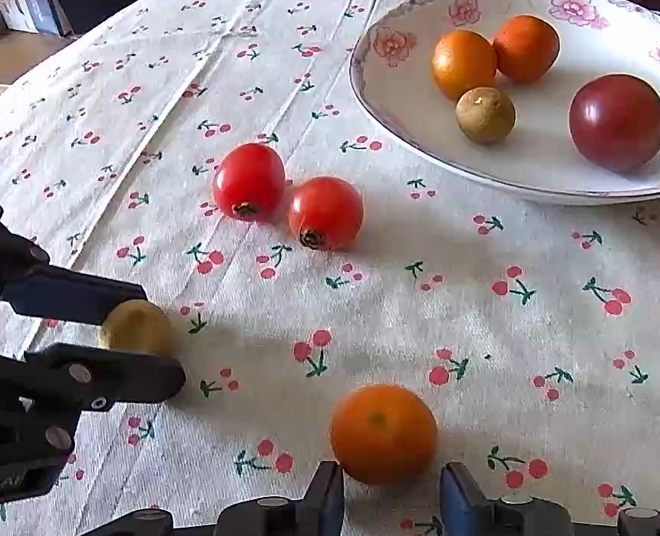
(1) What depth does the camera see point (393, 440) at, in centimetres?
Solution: About 13.4 centimetres
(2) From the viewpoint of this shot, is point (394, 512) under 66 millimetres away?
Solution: No
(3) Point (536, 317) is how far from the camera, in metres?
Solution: About 0.191 metres
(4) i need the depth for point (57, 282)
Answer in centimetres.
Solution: About 17.8 centimetres
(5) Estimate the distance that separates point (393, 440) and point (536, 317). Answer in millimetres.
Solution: About 85 millimetres
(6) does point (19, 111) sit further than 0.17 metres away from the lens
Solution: Yes
